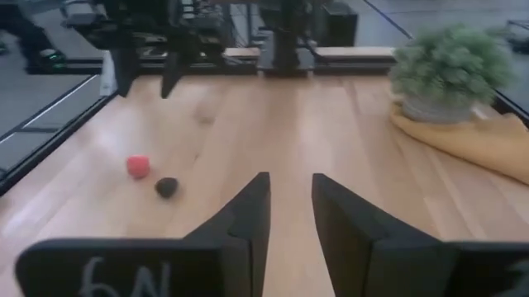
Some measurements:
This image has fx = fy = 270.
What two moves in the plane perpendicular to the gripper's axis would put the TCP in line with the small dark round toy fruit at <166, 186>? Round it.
You'd move 13 cm left and 10 cm down.
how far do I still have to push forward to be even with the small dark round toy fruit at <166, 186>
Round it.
Around 18 cm forward.
